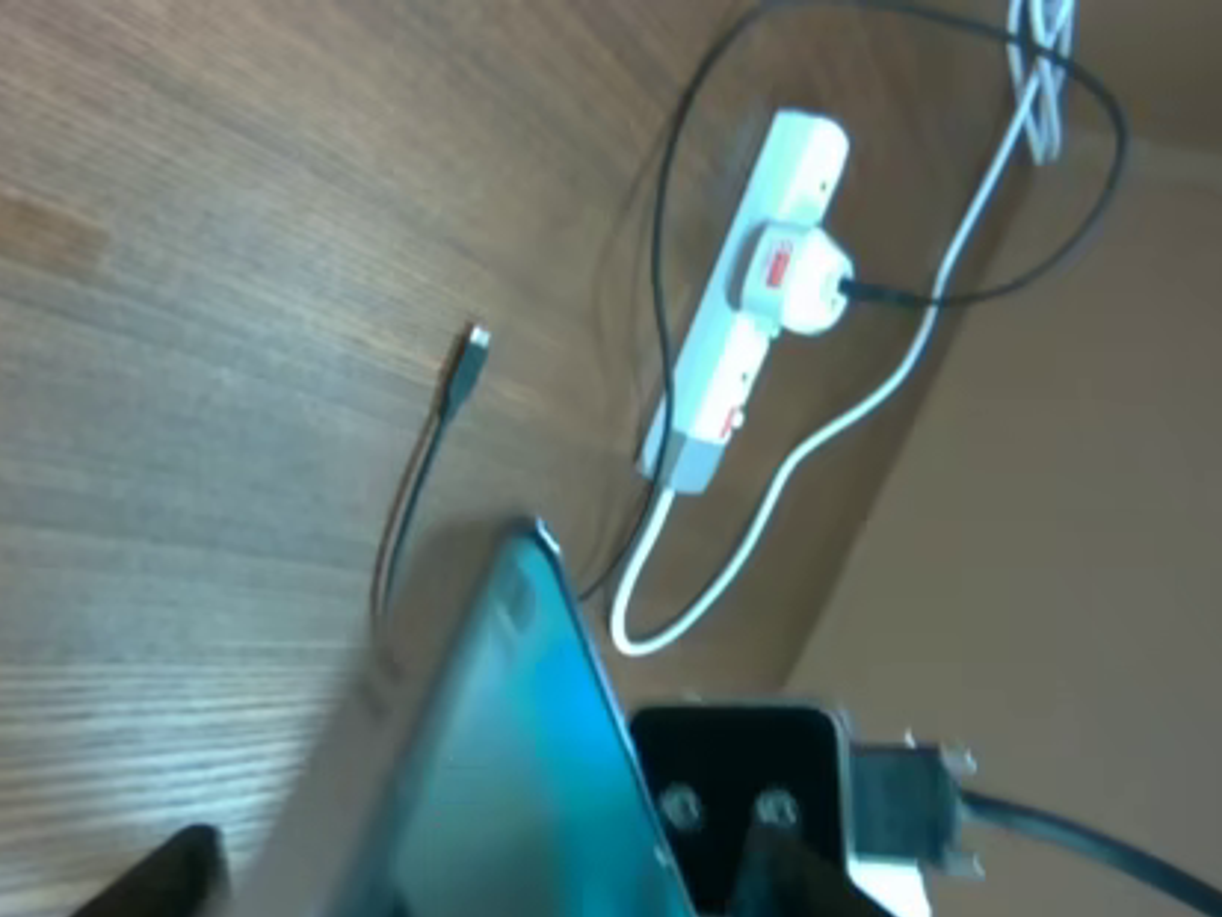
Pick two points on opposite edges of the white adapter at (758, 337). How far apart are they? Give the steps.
Physical size ≈ 20.3 cm
Endpoints: (696, 491), (842, 129)
Size in the image = √((842 - 696)² + (491 - 129)²) = 390 px
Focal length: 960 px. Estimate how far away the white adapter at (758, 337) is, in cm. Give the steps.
Depth = focal length × physical size / size in the image = 960 × 20.3 / 390 = 50.0 cm
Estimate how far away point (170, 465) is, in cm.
31.6
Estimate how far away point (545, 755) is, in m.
0.070
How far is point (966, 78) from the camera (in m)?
0.638
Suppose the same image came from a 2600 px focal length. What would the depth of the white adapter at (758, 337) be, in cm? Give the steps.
Depth = focal length × physical size / size in the image = 2600 × 20.3 / 390 = 135.3 cm
